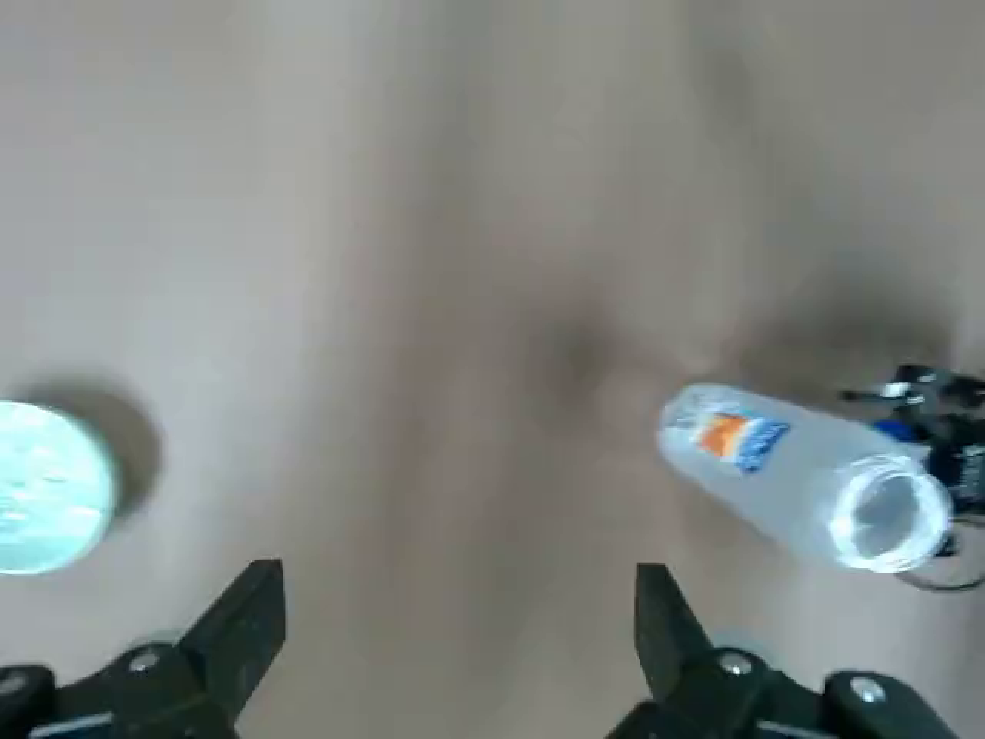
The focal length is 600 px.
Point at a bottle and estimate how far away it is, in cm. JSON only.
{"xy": [819, 481], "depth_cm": 33.9}
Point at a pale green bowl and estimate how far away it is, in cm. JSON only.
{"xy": [56, 462], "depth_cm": 48.6}
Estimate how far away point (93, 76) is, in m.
0.474
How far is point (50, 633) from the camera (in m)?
0.522
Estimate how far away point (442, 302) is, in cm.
52.0
